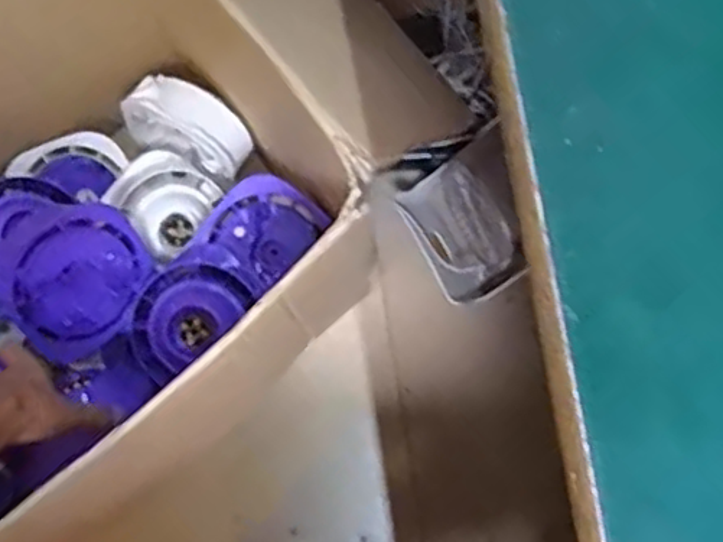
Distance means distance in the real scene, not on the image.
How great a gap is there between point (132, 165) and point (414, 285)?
344 mm

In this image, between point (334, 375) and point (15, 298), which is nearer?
point (15, 298)

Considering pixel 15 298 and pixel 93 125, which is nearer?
pixel 15 298

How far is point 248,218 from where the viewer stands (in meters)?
0.875

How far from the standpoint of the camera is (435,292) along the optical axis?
0.984m

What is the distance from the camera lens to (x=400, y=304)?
0.994 metres

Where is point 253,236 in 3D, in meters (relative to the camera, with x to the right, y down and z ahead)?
(-0.112, -0.036, 0.877)

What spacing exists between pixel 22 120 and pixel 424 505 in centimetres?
60.7

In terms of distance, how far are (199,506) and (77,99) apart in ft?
1.534

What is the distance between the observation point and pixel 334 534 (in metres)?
0.957

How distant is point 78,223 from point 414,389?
41.9 cm

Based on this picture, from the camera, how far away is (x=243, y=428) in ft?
3.185

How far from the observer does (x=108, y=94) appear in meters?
0.930

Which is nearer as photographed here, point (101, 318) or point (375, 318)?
point (101, 318)

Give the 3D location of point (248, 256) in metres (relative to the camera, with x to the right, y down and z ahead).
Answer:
(-0.117, -0.015, 0.880)

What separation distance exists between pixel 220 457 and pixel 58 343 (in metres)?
0.232

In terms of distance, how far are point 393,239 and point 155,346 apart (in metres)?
0.306

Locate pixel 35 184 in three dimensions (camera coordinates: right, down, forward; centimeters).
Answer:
(-34.3, -9.1, 90.1)

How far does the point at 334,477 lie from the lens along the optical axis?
969 millimetres

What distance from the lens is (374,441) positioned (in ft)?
3.212

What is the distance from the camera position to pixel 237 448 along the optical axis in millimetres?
972
